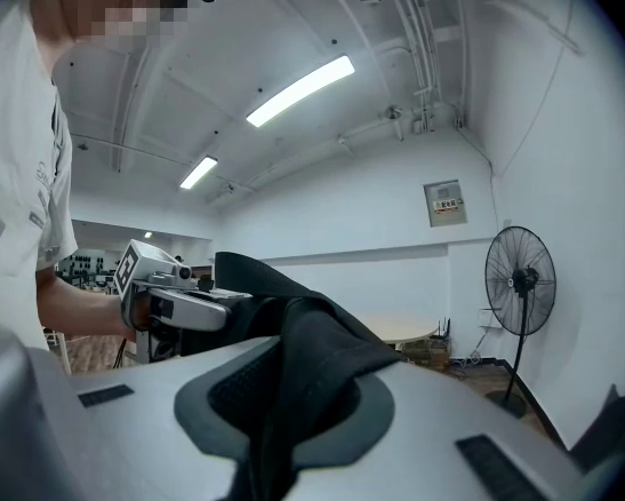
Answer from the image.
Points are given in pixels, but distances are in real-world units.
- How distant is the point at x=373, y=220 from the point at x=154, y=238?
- Roughly 21.9 feet
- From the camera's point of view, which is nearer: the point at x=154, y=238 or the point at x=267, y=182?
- The point at x=267, y=182
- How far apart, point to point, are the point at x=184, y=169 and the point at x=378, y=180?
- Roughly 12.7 feet
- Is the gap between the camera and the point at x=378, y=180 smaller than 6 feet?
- No
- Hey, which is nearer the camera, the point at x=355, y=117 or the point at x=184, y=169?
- The point at x=355, y=117
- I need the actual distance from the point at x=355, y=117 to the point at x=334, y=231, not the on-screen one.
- Roughly 5.6 feet
